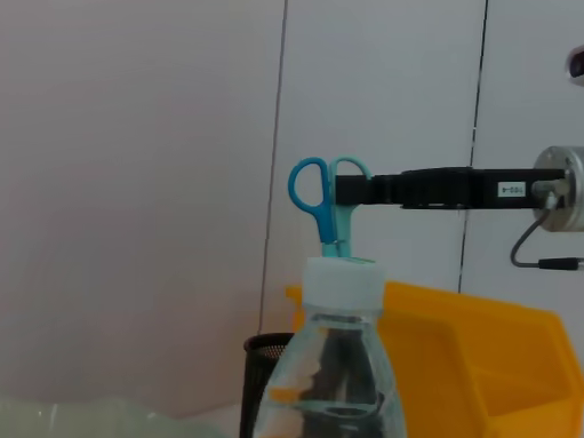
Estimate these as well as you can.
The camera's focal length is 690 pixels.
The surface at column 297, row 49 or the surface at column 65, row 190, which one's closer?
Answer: The surface at column 65, row 190.
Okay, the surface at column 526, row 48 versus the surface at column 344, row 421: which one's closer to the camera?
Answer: The surface at column 344, row 421.
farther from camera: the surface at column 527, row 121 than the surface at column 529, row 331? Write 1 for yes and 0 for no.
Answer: 1
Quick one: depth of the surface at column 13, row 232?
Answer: 473 mm.
